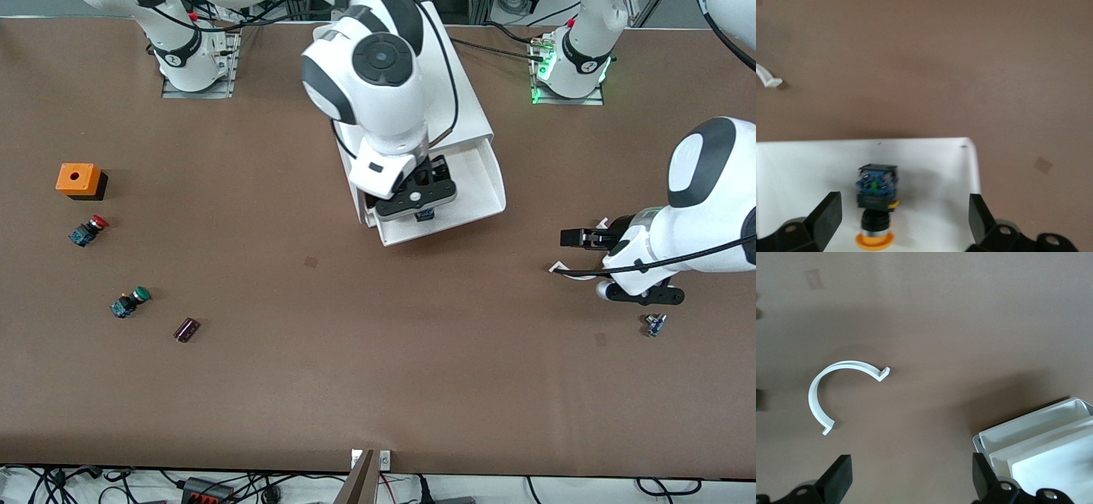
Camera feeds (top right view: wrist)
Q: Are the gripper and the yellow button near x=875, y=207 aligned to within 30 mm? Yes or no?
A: No
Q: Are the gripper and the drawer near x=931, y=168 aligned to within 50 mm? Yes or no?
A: Yes
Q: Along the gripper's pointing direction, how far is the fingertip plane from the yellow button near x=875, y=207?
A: 54 mm
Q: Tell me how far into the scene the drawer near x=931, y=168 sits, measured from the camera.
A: 239 mm
